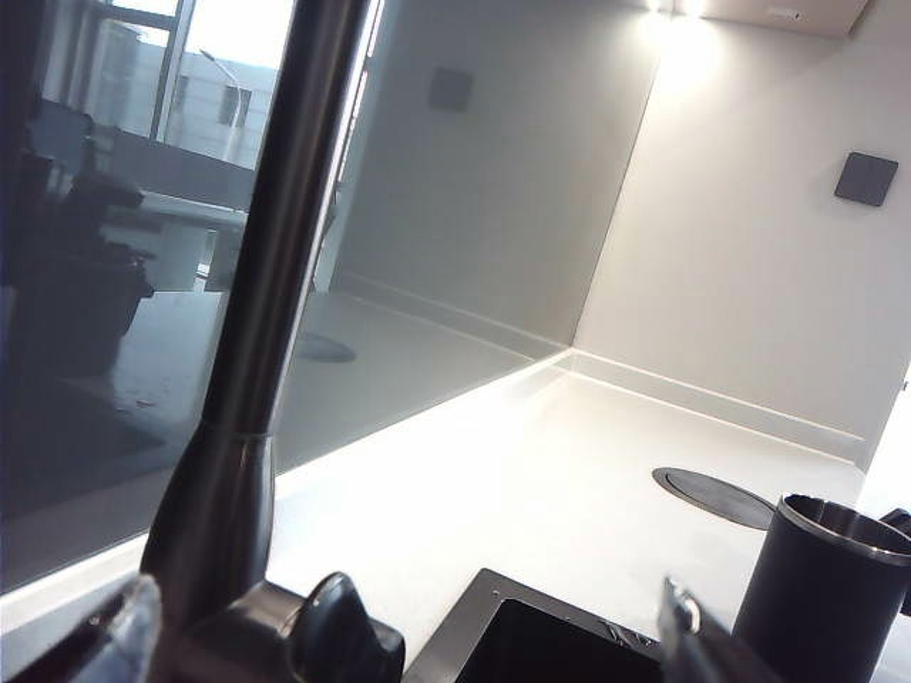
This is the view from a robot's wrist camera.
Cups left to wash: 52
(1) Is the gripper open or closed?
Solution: The gripper is open, with its two fingers well apart.
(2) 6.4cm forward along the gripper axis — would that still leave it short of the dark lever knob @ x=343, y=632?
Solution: No
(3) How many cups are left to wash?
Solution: 52 cups
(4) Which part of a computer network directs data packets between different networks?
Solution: A router
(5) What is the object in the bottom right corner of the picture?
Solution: A black mug with a metal rim
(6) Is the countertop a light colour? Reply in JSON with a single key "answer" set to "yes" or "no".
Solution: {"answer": "yes"}
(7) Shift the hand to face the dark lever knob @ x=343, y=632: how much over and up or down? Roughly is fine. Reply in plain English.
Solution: Shift it 2cm to the left and 6cm down.
